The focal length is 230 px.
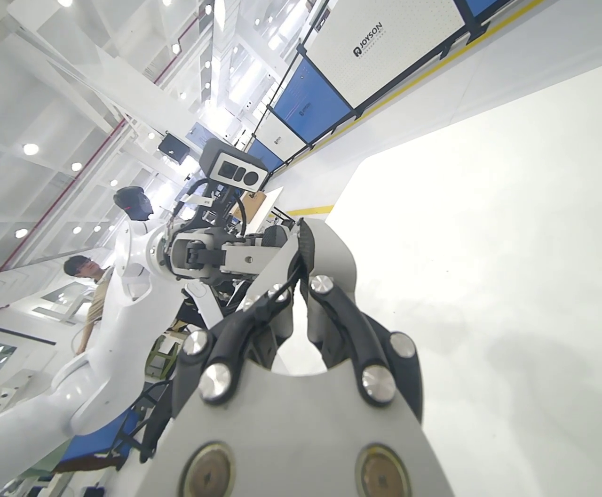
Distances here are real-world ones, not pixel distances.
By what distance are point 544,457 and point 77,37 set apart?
16.405 feet

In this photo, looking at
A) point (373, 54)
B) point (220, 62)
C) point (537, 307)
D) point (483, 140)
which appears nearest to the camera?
point (537, 307)

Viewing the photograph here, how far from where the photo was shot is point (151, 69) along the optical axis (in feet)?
13.900

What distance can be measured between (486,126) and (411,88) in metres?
2.265

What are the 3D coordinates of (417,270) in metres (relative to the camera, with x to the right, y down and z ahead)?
(0.169, 0.050, 0.315)

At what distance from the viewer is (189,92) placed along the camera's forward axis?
496.1cm

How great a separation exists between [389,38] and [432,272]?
2.615 m

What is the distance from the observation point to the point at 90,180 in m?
4.472

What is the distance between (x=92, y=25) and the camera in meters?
3.169

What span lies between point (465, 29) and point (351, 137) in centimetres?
126.4

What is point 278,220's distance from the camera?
2878 mm

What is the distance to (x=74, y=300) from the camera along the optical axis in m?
4.950

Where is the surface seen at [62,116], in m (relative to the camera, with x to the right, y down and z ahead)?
(-4.304, -2.131, 3.682)

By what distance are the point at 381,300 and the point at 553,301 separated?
0.593ft

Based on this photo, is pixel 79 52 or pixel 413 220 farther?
pixel 79 52

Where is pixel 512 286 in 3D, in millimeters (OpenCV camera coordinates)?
(216, 52, 220)

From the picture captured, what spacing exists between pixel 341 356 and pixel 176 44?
20.474 ft

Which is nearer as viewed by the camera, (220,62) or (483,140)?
(483,140)

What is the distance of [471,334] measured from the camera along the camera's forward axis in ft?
0.739

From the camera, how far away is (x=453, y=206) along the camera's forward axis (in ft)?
1.074

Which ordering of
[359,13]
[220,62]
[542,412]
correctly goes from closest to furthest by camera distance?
[542,412] → [359,13] → [220,62]

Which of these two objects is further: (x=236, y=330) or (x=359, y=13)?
(x=359, y=13)

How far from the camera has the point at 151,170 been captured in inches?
199.69
